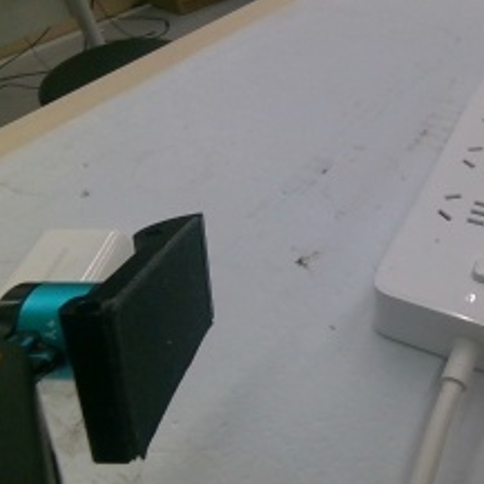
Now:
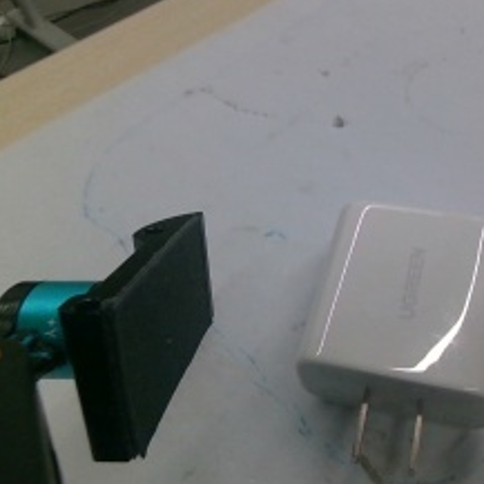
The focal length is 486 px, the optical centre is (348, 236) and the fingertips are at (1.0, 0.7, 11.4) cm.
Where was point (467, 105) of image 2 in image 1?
[169, 174]
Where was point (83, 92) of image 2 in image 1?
out of view
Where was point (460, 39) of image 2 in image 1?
[181, 133]
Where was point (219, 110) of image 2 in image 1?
[8, 195]
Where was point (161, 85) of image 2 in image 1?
out of view
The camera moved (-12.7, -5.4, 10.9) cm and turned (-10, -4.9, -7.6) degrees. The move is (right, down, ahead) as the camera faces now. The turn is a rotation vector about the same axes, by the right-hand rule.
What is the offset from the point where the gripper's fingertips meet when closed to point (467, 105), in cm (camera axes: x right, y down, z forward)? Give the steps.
Match in image 1: (169, 174)
Lens distortion: small
With the camera's turn undone = (169, 174) rotated by (10, 4.9, 7.6) degrees = (224, 67)
Disparity in x = 224 - 467 = -243 px
Pixels from centre = 224 - 348 = -124 px
Depth = (focal length * move right - pixels from centre * move ahead) / disparity = (486 * (-12.7) - (-124) * 10.9) / (-243) = (-6172.2 - (-1351.6)) / (-243) = -4820.6 / (-243) = 19.8 cm
Right of the camera = (x - centre x) * depth / focal length = (467 - 348) * 19.8 / 486 = 4.8 cm
Down from the camera = (y - centre y) * depth / focal length = (105 - 236) * 19.8 / 486 = -5.3 cm
Offset = (right, down, depth) - fingertips = (4.8, -5.3, 19.8) - (1.0, 0.7, 11.4) = (3.8, -6.0, 8.4) cm
Is that point where the fingertips would close? no
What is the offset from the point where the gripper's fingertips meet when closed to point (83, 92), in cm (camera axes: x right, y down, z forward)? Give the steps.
Match in image 1: out of view, so can't triangulate
Depth ≈ 22.5 cm
Right of the camera = (x - centre x) * depth / focal length = (83 - 348) * 22.5 / 486 = -12.3 cm
Down from the camera = (y - centre y) * depth / focal length = (92 - 236) * 22.5 / 486 = -6.7 cm
Offset = (right, down, depth) - fingertips = (-12.3, -6.7, 22.5) - (1.0, 0.7, 11.4) = (-13.3, -7.4, 11.1) cm
Is that point where the fingertips would close? no
